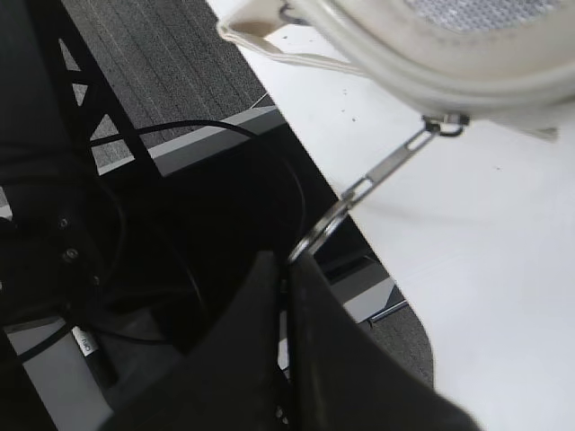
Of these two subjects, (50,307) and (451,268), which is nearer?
(451,268)

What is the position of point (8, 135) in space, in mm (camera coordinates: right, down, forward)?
(-241, -55, 382)

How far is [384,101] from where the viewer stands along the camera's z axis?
0.244 m

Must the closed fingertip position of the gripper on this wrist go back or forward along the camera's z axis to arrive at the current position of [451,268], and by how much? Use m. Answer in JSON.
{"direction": "forward", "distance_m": 0.119}

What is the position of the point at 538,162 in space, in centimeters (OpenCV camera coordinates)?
(12.0, -1.8, 21.4)

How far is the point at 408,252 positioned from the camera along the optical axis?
251mm

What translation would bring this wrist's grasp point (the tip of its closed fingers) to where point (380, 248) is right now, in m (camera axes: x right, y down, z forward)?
(0.054, 0.003, 0.137)

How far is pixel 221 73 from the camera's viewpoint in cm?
137.8

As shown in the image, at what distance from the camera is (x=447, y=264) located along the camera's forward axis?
0.791 ft

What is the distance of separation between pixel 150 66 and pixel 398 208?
144.8cm

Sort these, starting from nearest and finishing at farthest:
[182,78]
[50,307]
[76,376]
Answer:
1. [50,307]
2. [76,376]
3. [182,78]

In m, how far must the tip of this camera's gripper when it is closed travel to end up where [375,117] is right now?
0.154

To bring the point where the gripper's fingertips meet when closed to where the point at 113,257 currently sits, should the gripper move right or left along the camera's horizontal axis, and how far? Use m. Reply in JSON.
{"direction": "left", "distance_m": 0.143}

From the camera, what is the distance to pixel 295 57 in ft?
0.863

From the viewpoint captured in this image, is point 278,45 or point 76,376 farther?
point 76,376

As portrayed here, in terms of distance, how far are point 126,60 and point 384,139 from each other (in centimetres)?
153.0

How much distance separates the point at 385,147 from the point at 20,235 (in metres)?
0.267

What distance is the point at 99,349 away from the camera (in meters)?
0.402

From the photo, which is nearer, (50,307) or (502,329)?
(502,329)

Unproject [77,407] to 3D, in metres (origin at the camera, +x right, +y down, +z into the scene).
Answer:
(-0.182, 0.179, 0.382)

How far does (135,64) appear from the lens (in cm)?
154.5

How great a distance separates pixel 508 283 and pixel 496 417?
3.00 inches

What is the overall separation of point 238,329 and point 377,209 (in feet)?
0.604

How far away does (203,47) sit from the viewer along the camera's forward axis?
1397mm

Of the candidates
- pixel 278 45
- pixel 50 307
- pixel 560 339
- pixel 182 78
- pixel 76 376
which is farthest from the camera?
pixel 182 78

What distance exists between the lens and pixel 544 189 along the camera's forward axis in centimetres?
21.4

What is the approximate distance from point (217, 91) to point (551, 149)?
1272mm
